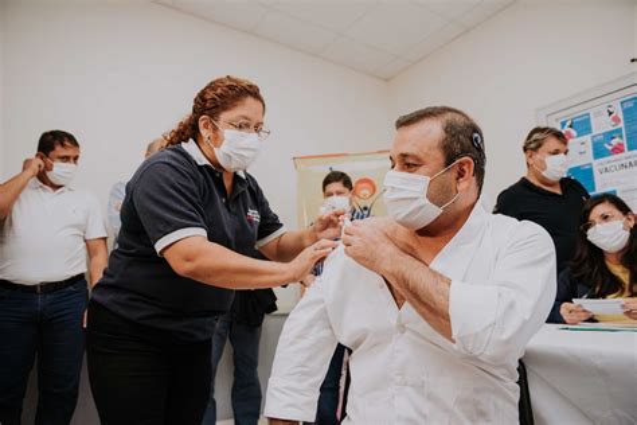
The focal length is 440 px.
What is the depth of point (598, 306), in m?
1.522
